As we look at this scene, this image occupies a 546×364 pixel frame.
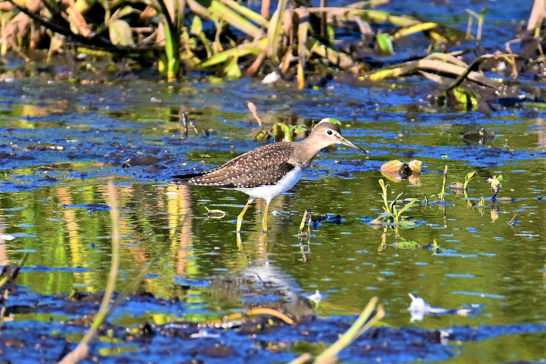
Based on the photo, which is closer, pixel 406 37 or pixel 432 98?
pixel 432 98

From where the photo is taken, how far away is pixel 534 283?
11047 millimetres

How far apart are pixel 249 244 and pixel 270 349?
4324 mm

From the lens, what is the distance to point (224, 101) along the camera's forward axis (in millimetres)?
25187

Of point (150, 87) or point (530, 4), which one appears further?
point (530, 4)

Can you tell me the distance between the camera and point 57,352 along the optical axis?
8.59 meters

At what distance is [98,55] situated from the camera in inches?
1128

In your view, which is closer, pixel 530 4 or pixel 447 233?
pixel 447 233

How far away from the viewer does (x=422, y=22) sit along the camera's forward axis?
30484 millimetres

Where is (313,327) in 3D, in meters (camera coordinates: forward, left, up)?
(9.41, -0.22, -0.78)

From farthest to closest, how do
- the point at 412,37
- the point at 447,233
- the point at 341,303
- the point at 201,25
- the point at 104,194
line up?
the point at 412,37, the point at 201,25, the point at 104,194, the point at 447,233, the point at 341,303

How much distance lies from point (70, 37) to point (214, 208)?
13.4 meters

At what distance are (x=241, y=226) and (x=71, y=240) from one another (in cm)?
188

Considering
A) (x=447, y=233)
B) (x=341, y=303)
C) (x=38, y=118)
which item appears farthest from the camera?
(x=38, y=118)

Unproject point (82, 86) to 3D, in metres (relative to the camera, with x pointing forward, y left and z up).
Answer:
(26.77, 2.91, 1.45)

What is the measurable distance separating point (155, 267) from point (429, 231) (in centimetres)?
279

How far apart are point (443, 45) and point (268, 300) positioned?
20508 mm

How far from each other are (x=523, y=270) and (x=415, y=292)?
116 cm

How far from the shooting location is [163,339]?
29.5 ft

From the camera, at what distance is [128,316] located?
976 centimetres

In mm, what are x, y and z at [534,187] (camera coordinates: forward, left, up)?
(16656, -2487, -50)

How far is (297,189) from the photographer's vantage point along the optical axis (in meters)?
16.9

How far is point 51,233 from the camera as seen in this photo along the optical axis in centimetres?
1335
